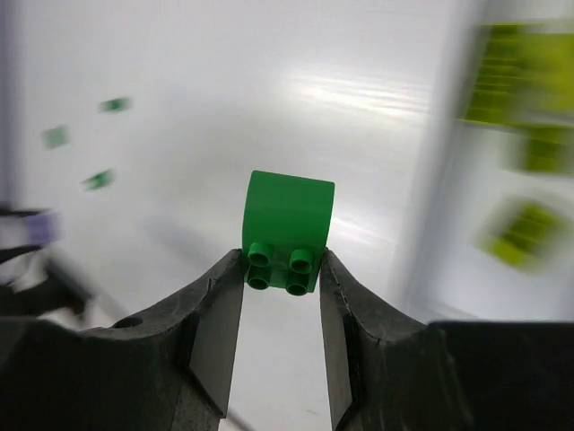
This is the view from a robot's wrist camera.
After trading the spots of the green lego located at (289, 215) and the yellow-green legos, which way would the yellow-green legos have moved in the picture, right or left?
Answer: left
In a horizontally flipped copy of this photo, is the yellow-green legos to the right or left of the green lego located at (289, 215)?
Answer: left
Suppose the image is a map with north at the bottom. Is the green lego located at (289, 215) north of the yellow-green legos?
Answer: yes
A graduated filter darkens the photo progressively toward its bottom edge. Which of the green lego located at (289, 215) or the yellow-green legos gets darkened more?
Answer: the green lego
